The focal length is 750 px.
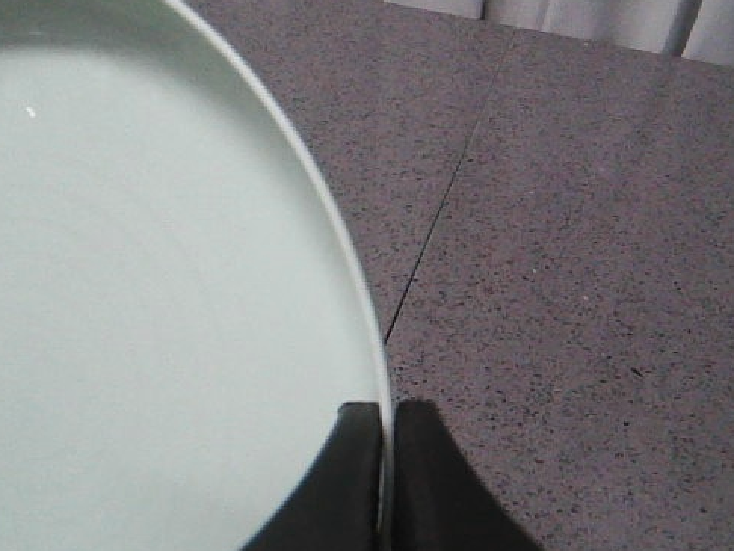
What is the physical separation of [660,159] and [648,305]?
152 millimetres

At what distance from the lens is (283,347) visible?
0.470ft

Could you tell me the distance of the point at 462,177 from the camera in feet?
1.593

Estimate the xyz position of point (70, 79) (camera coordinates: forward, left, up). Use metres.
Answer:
(0.155, 0.060, 0.040)

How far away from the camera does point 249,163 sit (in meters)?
0.144

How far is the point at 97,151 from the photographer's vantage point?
15.4cm

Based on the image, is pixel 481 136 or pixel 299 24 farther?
pixel 299 24

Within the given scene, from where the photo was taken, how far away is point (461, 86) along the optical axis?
569 millimetres

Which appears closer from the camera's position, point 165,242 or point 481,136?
point 165,242

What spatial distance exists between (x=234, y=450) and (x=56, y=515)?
0.043m

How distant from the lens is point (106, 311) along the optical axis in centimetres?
15.5

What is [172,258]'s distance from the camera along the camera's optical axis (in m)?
0.151

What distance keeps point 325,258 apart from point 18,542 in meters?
0.089

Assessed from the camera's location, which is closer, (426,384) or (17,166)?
(17,166)

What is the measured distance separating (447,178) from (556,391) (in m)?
0.175

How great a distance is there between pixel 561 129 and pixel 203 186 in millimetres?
432

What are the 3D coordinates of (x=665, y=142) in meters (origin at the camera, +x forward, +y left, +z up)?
(0.529, -0.213, 0.095)

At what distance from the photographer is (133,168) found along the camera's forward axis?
0.500 feet

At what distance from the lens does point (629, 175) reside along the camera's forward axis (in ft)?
1.627

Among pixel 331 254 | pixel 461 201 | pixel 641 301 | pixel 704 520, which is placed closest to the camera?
pixel 331 254

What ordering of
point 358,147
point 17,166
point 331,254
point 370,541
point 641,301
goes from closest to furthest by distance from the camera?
point 370,541, point 331,254, point 17,166, point 641,301, point 358,147

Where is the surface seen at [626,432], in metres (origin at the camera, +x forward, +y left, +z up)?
(0.345, -0.120, -0.073)

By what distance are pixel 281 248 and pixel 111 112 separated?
0.046 m
